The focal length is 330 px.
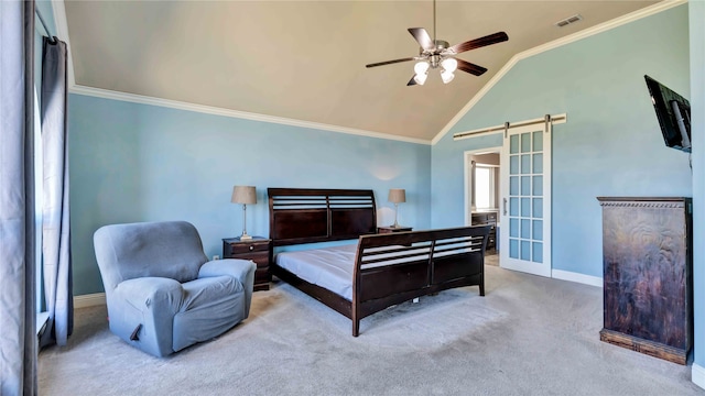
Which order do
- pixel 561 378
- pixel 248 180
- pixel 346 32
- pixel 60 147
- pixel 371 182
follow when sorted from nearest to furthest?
pixel 561 378 < pixel 60 147 < pixel 346 32 < pixel 248 180 < pixel 371 182

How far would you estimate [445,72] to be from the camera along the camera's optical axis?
9.85ft

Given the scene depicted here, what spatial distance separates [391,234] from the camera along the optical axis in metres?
3.04

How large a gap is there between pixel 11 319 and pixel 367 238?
7.14 ft

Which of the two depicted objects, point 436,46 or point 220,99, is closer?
point 436,46

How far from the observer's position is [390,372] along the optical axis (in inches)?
91.9

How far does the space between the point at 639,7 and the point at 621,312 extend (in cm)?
373

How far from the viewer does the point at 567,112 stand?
15.8 ft

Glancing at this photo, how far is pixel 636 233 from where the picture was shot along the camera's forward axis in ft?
8.82

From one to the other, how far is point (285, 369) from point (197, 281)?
4.06 feet

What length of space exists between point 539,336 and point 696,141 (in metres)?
1.88

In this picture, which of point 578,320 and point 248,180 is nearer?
point 578,320

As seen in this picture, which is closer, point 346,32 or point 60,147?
point 60,147

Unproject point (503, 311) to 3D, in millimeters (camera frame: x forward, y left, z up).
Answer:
(3523, -1622, -1221)

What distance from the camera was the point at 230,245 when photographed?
4.16m

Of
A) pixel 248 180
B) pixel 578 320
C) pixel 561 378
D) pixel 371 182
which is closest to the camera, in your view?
pixel 561 378

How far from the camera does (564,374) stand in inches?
91.2

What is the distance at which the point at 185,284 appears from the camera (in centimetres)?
292

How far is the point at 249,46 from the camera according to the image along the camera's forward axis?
3824 mm

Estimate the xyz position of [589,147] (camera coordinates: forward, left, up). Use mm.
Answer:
(4582, -3306, 698)

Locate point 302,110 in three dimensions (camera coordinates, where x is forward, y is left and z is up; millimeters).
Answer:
(5062, 771, 1347)

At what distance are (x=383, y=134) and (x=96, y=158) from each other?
174 inches

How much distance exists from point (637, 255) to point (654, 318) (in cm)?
50
